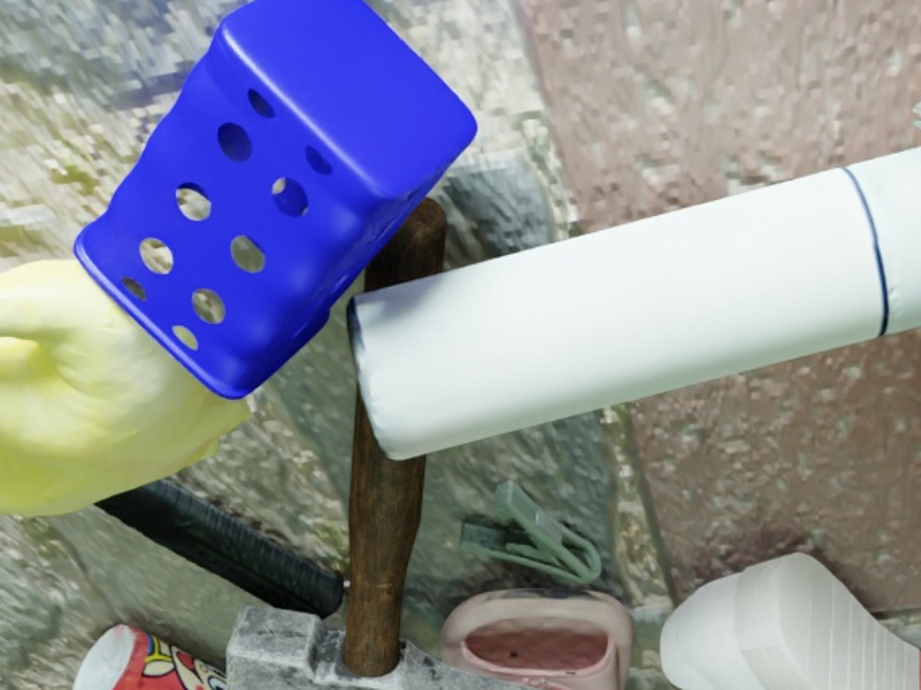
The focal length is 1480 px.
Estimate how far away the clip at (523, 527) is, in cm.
74.7
